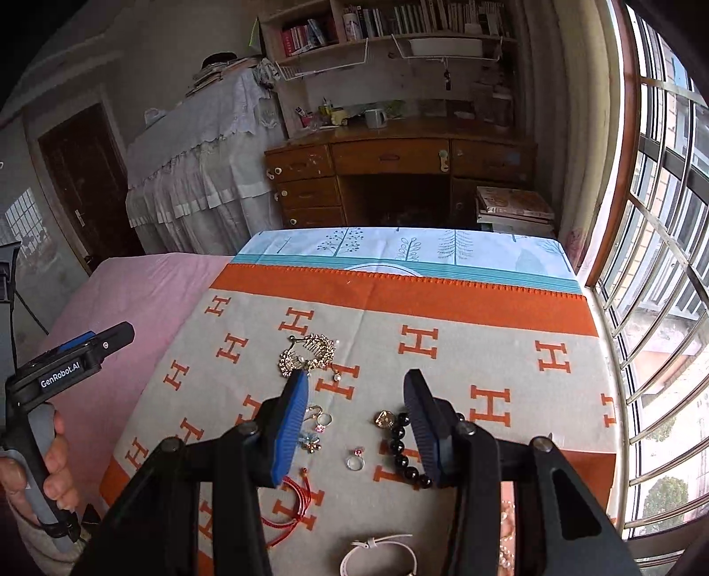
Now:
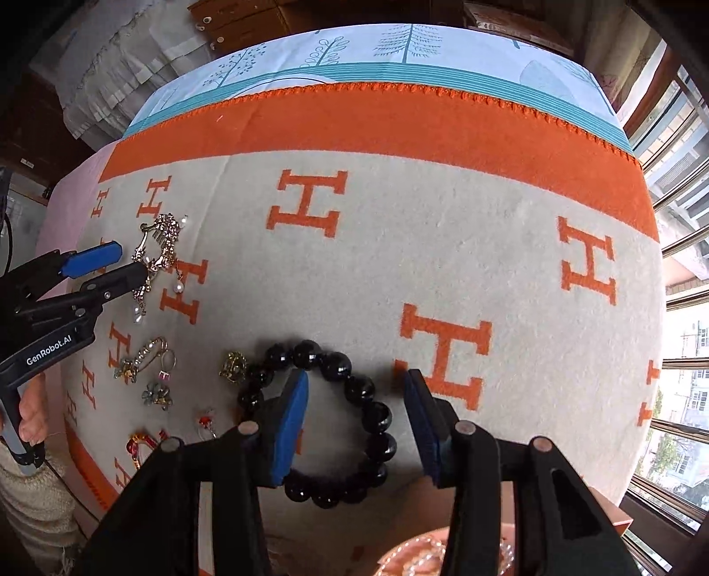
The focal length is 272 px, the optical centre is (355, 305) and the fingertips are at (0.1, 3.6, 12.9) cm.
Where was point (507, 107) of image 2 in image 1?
[509, 289]
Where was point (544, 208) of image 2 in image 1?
[528, 337]
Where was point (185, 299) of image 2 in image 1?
[340, 385]
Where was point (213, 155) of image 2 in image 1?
[349, 306]
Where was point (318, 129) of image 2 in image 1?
[418, 304]
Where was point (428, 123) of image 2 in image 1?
[472, 303]
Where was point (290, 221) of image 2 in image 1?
[412, 351]
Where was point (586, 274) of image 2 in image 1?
[551, 362]
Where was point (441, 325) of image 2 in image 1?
[488, 392]
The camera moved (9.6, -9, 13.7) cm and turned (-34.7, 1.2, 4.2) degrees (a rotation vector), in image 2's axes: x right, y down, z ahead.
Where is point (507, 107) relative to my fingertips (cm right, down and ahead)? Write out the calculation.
Same point in image 1: (509, 289)
Lens distortion: too large to triangulate
Depth by eye ≈ 13.6 cm
Right of the camera ≈ 11.2 cm
Down from the camera ≈ -14.5 cm
From the fingertips = (right, down, depth) − fingertips = (11.2, -14.5, 13.6) − (0.1, 3.6, 12.9) = (11.1, -18.1, 0.7) cm
Would closing now pinch that exact spot? no
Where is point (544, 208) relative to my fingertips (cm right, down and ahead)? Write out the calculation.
Same point in image 1: (528, 337)
Lens distortion: too large to triangulate
Depth by eye ≈ 12.3 cm
Right of the camera ≈ 11.1 cm
Down from the camera ≈ -5.7 cm
From the fingertips = (right, down, depth) − fingertips = (11.1, -5.7, 12.3) − (0.1, 3.6, 12.9) = (11.0, -9.3, -0.6) cm
Would closing now pinch that exact spot? no
